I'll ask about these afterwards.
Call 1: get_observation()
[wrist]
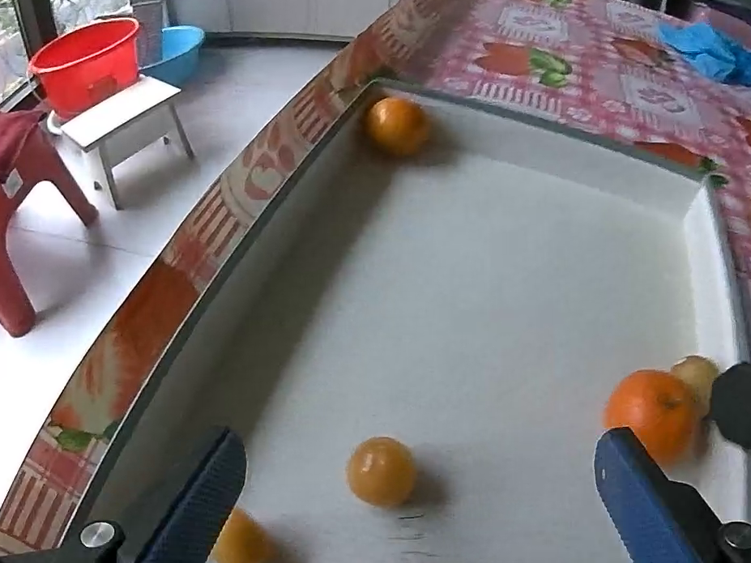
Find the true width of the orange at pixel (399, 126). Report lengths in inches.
1.5 in
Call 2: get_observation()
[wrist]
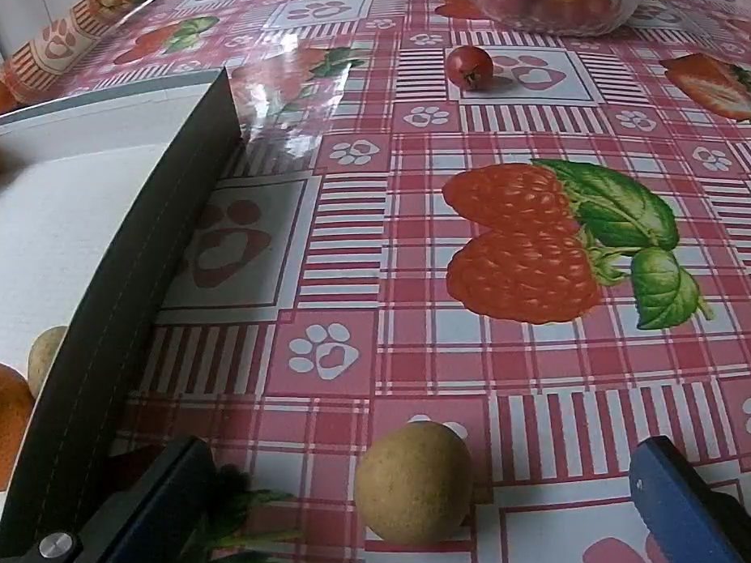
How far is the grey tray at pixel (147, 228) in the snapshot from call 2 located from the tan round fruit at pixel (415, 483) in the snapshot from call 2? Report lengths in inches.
4.4 in
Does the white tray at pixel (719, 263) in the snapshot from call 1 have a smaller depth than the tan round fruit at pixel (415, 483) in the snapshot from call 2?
no
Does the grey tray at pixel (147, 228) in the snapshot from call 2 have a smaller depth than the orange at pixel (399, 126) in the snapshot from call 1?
yes
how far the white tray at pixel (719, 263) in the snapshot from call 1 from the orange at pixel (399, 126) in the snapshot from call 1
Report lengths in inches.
7.3 in
